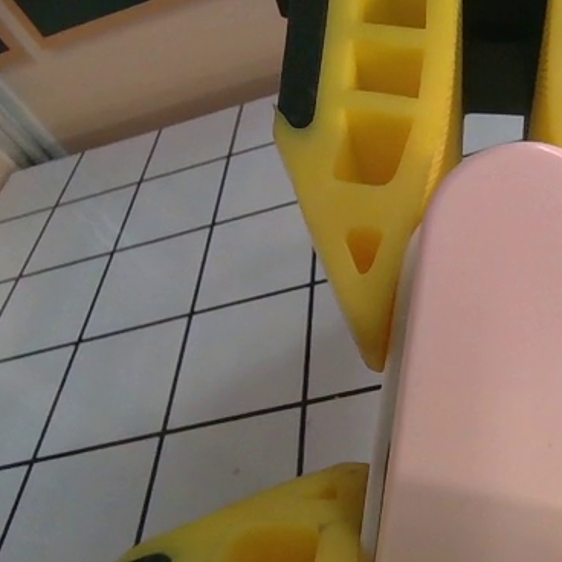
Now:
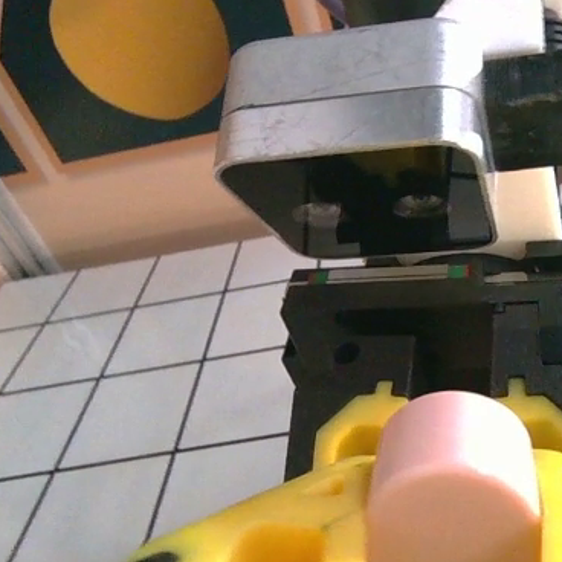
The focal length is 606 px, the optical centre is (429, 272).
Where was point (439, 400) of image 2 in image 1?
moved
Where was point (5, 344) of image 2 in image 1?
[20, 230]
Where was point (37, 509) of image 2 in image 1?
[66, 377]
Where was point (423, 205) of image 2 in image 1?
moved
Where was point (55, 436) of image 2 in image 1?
[76, 309]
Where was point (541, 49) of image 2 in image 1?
out of view
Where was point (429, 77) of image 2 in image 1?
out of view
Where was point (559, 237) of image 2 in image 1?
out of view
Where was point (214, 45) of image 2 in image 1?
out of view
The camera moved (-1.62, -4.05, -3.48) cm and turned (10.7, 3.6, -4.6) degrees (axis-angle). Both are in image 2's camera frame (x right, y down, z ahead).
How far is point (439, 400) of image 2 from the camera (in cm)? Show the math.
Same point in image 1: it moved, so can't triangulate
Depth ~ 8.0 cm
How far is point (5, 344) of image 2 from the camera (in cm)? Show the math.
Same point in image 1: (20, 230)
Lens distortion: too large to triangulate
Depth ~ 62.0 cm
